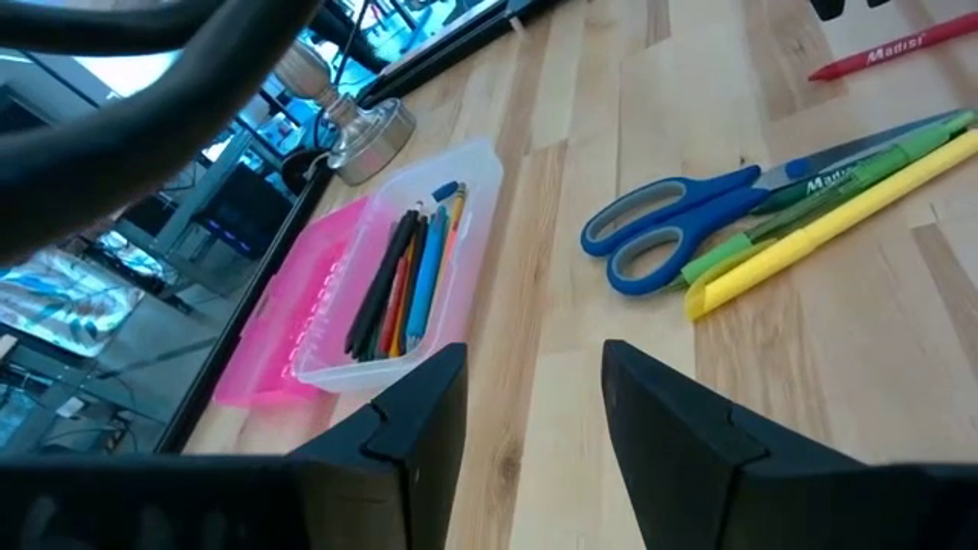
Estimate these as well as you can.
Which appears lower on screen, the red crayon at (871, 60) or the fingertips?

The fingertips

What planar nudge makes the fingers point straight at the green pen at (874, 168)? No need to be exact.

Right by 0.16 meters and up by 0.03 meters

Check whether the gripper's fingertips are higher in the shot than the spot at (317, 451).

Yes

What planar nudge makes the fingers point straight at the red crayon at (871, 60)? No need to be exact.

Right by 0.19 meters and up by 0.08 meters

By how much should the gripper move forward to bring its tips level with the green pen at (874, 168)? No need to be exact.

About 0.13 meters

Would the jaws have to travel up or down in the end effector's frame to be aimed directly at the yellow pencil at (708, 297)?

Down

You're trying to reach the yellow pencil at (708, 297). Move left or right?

Right

